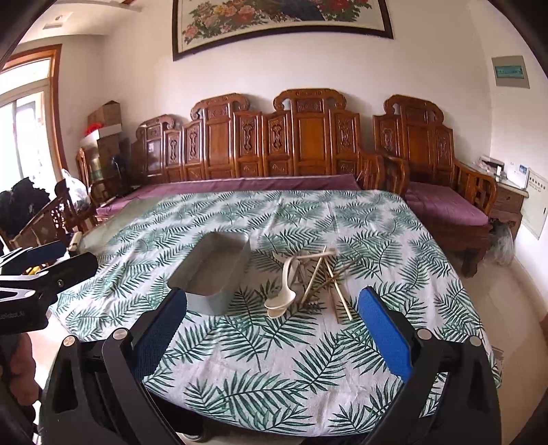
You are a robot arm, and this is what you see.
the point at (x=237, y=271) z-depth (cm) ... 42
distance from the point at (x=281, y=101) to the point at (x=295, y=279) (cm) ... 136
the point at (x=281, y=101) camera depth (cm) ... 131
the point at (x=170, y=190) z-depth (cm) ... 148
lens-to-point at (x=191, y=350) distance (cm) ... 29
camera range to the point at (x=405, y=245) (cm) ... 48
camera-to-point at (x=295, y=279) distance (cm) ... 42
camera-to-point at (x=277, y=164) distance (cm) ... 146
